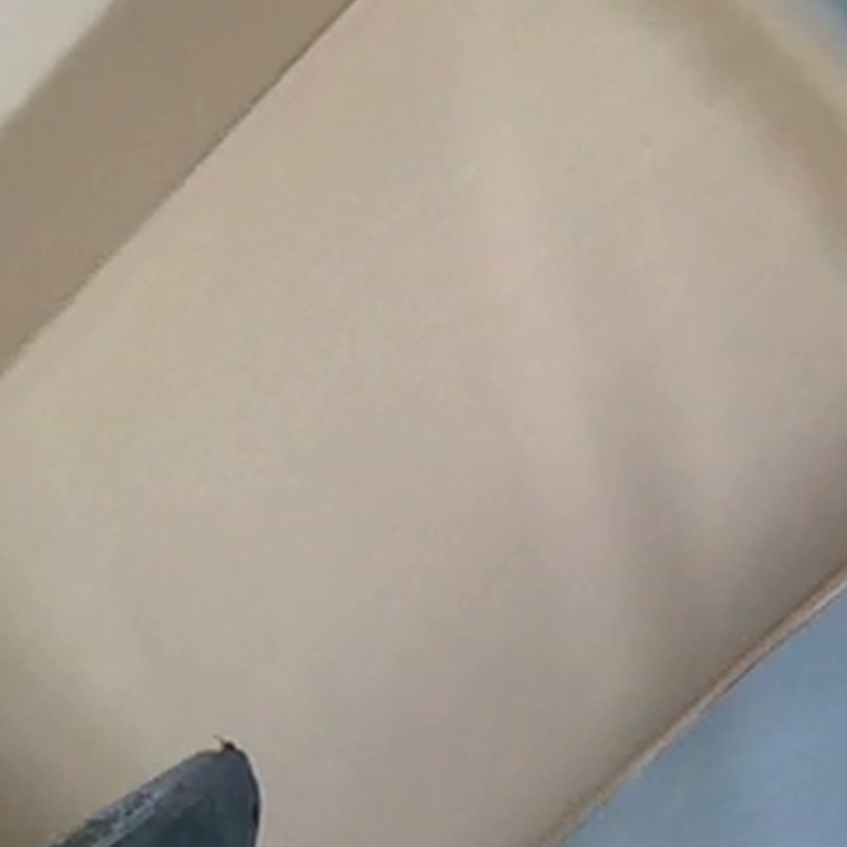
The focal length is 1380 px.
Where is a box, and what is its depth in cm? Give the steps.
Location: (463, 309)
Opposite edges: (19, 114), (622, 772)
Span in the image = √((622 - 19)² + (772 - 114)²) = 893 px
Real span ≈ 19.1 cm
Depth = focal length × real span / span in the image = 1380 × 19.1 / 893 = 29.5 cm
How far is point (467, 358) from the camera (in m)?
0.325
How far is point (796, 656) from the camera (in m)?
0.318
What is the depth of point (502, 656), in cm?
32.6
